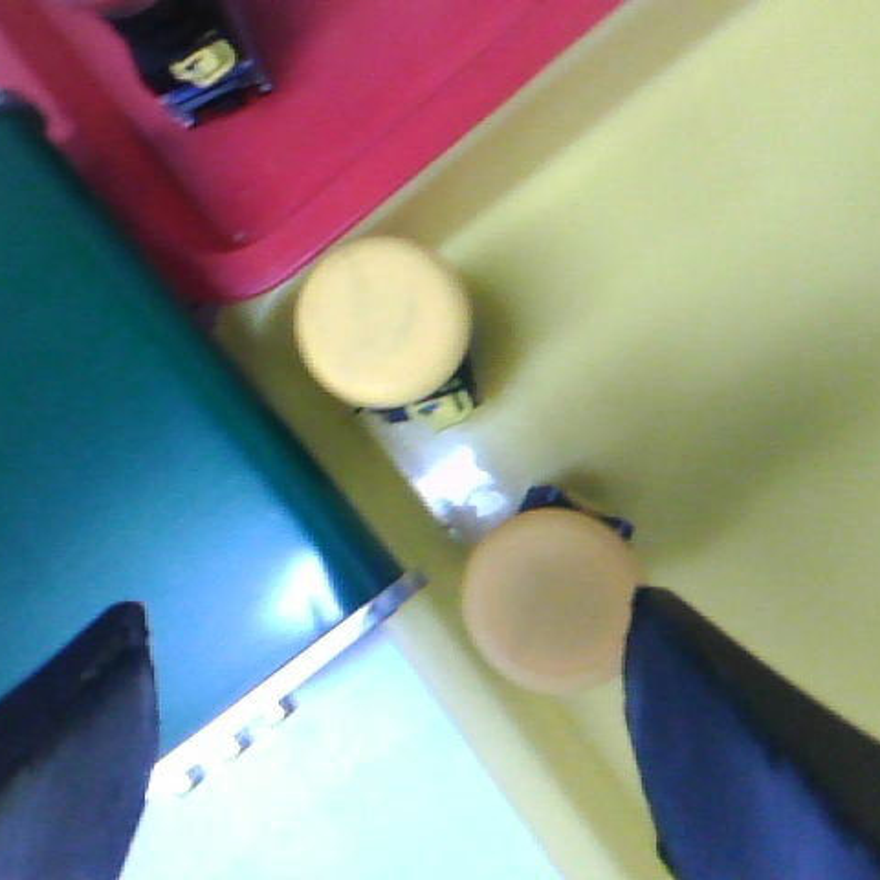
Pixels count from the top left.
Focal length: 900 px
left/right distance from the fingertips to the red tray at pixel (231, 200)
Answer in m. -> left 0.051 meters
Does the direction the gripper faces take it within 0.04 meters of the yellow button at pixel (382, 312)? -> yes
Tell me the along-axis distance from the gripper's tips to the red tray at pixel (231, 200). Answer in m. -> around 0.187 meters
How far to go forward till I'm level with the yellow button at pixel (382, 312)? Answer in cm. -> around 9.2 centimeters
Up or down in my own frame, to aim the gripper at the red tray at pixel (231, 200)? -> up
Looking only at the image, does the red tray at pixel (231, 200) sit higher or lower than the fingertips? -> higher
